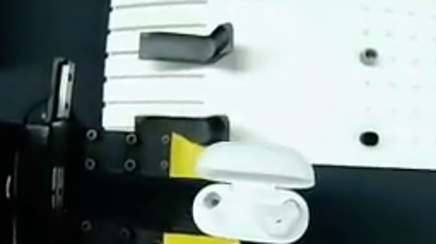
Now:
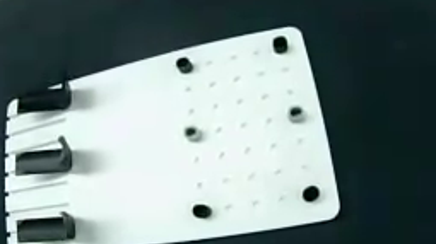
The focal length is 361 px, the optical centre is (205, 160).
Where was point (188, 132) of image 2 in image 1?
[368, 54]
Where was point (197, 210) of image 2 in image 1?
[366, 136]
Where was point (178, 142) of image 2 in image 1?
[351, 61]
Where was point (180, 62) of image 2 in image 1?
out of view
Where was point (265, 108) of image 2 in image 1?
[434, 52]
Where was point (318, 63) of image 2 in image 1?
out of view
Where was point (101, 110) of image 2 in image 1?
[259, 2]
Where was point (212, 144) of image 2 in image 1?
[384, 72]
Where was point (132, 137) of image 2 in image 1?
[298, 42]
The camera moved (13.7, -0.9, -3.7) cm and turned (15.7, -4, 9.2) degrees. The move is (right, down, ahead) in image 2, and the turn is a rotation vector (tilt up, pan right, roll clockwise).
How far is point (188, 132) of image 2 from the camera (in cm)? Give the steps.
In image 1: (368, 54)
Lens distortion: too large to triangulate
Depth ≈ 27.8 cm
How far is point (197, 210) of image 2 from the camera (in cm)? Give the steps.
In image 1: (366, 136)
Lens distortion: too large to triangulate
Depth ≈ 26.3 cm
